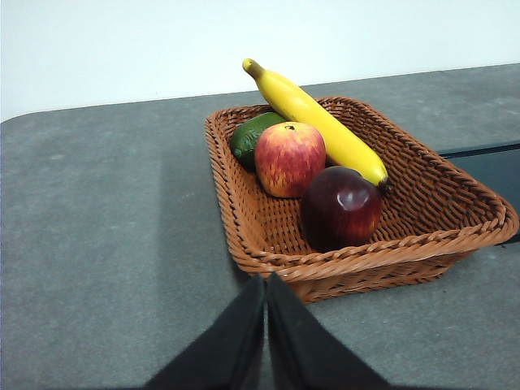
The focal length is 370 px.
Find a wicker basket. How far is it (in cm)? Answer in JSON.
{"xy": [441, 214], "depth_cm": 29.9}
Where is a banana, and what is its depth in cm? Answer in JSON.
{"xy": [289, 101], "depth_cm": 41.1}
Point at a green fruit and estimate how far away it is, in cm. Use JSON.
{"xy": [242, 142], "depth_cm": 39.4}
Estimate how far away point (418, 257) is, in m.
0.22
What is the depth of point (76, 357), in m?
0.24
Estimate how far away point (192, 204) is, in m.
0.39
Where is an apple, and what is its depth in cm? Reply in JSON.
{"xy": [289, 150], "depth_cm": 33.2}
